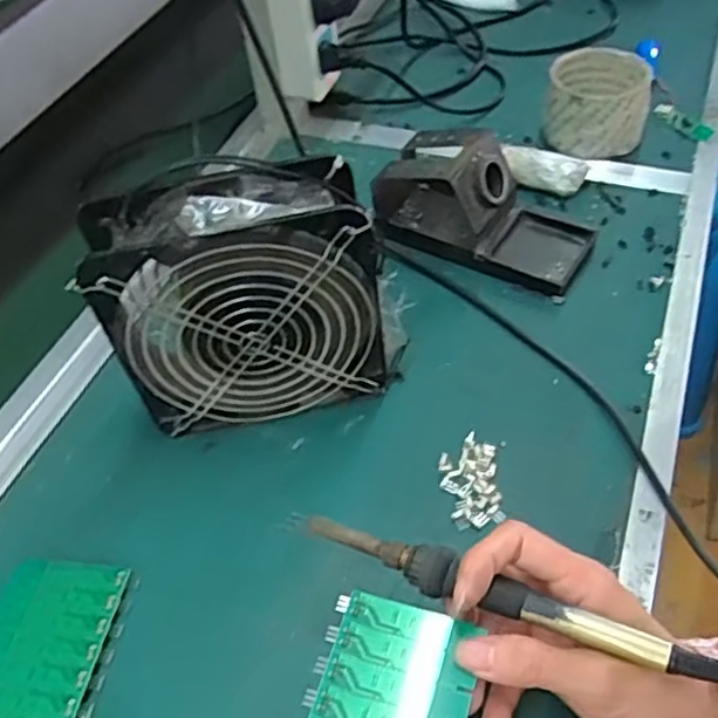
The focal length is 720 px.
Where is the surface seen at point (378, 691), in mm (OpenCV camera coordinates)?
(8, 140, 291)

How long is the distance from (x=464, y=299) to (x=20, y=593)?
1.110ft

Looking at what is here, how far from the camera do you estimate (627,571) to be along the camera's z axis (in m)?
0.374

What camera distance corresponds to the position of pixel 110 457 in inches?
18.10

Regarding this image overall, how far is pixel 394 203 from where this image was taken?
0.601 metres

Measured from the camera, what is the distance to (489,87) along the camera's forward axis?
72.6 centimetres

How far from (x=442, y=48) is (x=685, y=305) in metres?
0.406

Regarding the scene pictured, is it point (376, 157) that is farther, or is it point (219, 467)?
point (376, 157)

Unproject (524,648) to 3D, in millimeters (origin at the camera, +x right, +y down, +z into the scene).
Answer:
(68, 120, 283)

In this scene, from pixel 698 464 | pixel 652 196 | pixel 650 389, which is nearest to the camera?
pixel 650 389

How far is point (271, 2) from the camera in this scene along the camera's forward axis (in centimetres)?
59.0

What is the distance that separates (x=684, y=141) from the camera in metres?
0.633

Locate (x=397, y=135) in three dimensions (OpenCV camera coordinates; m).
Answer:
(0.036, -0.201, 0.669)

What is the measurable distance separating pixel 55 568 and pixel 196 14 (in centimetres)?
45.3

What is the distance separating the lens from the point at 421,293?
20.97 inches

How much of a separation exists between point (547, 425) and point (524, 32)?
0.513 meters

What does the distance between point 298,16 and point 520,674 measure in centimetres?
52.1

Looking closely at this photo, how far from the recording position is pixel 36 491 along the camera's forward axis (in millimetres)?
448

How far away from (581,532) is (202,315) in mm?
244

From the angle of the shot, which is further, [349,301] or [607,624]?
[349,301]

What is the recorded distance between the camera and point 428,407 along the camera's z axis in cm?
47.4

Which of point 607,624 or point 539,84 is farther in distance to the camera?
point 539,84

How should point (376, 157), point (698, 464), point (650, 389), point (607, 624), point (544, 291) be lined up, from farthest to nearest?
1. point (698, 464)
2. point (376, 157)
3. point (544, 291)
4. point (650, 389)
5. point (607, 624)
